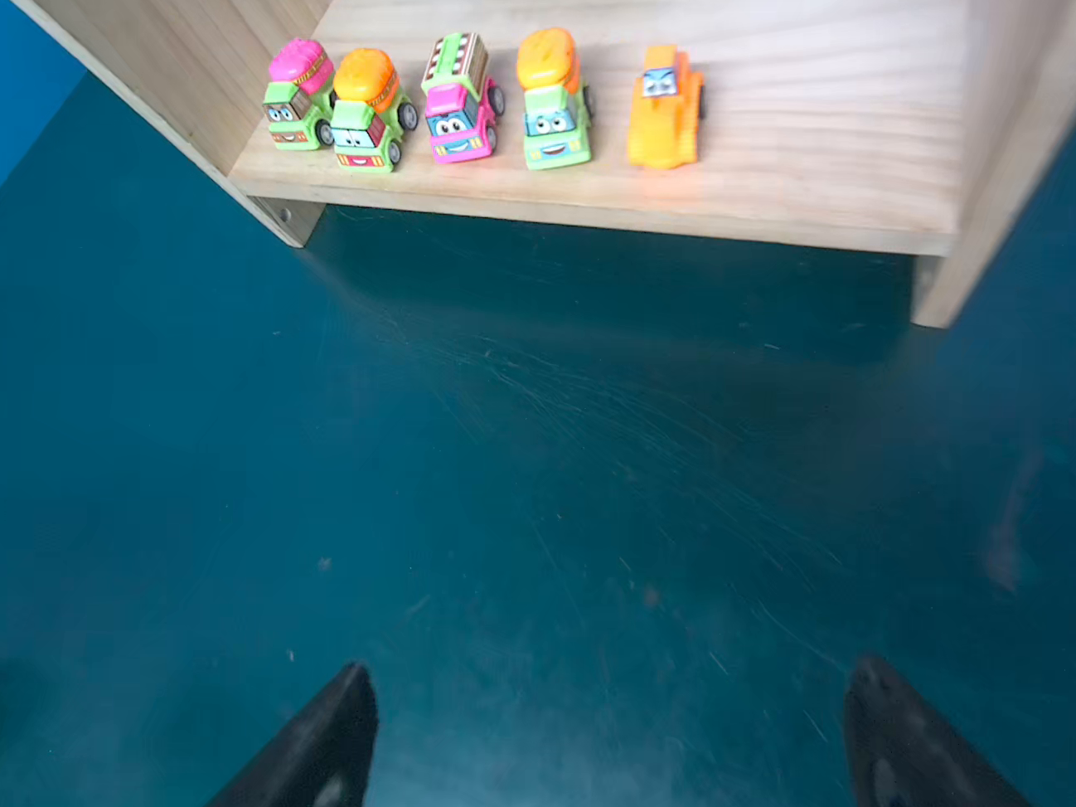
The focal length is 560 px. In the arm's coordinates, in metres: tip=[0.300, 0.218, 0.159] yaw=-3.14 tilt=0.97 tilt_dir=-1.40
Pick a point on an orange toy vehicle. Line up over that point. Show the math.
Orange toy vehicle: pixel (671, 109)
Spot straight below the gripper: (679, 682)
Error right in the image ≈ 0.021 m
Error up in the image ≈ 0.197 m
Image right, in the arm's axes = (cos(yaw), sin(yaw)) = (cos(-3.14), sin(-3.14)) = (-1.000, -0.002)
Image up, in the arm's axes = (-sin(yaw), cos(yaw)) = (0.002, -1.000)
Move = error right · image right + error up · image up = 0.021 · (-1.000, -0.002) + 0.197 · (0.002, -1.000) = (-0.021, -0.197) m
Goal = tip + move = (0.300, 0.218) + (-0.021, -0.197) = (0.279, 0.021) m
Distance to move = √((-0.021)² + (-0.197)²) = 0.198 m
Lined up already (within 0.02 m)? 0.198 ≥ 0.02, so no
